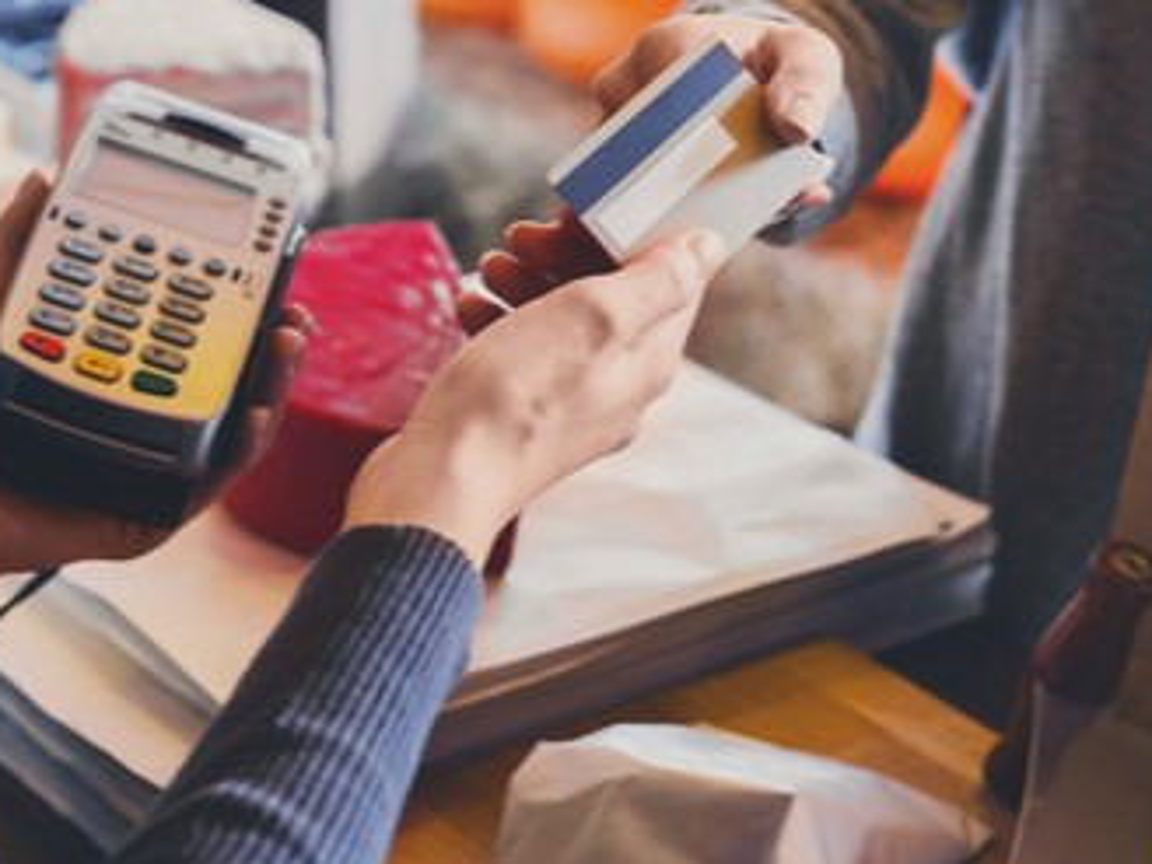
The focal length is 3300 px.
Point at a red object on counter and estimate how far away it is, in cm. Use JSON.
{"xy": [351, 372], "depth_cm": 120.0}
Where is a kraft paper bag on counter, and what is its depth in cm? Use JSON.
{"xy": [730, 841], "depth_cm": 107.2}
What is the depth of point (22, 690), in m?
1.164
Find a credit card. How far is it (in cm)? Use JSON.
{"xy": [688, 159], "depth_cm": 106.7}
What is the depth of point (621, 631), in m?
1.192
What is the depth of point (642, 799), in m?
1.084
